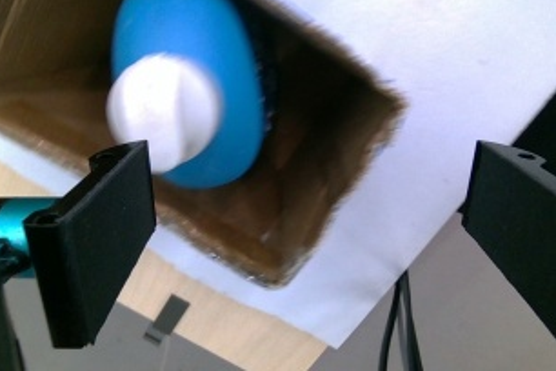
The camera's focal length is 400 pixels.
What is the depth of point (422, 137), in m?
0.313
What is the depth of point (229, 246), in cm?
16.6
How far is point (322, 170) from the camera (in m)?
0.203
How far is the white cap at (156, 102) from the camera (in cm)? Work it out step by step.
True size ≈ 3.0 cm
Opposite edges: (125, 70), (202, 148)
Apparent size = √((202 - 125)² + (148 - 70)²) = 110 px
Depth = focal length × true size / apparent size = 400 × 3.0 / 110 = 10.9 cm
